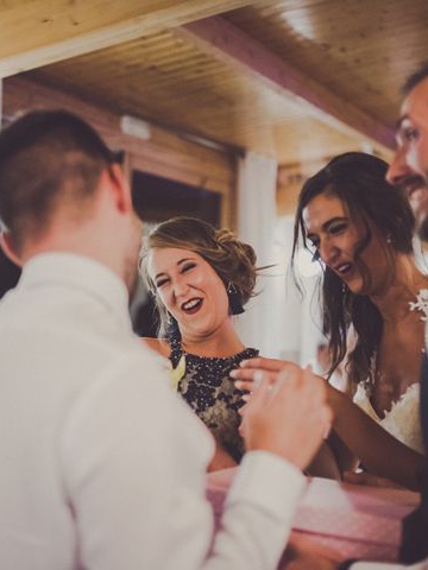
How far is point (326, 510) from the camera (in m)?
1.24
